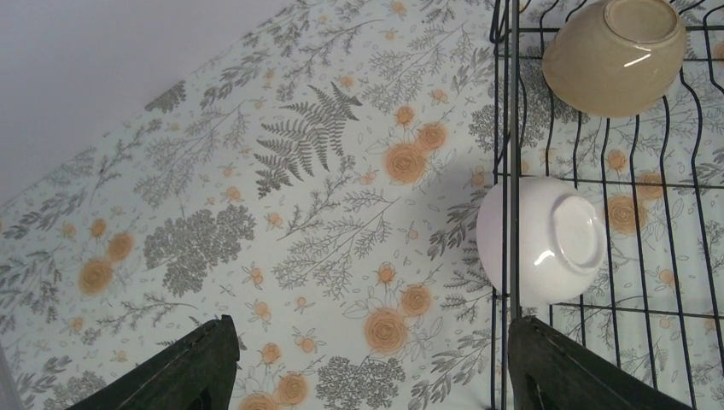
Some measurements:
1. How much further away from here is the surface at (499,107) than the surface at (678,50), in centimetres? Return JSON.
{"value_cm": 9.6}
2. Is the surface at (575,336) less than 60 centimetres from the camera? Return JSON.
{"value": true}
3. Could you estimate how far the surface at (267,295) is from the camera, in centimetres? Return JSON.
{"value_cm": 37.9}
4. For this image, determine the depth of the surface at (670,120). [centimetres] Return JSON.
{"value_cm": 37.4}
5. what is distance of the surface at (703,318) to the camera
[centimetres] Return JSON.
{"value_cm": 32.7}
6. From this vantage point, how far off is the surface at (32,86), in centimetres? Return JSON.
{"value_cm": 35.9}
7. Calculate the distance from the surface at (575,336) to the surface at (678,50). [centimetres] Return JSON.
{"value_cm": 26.0}
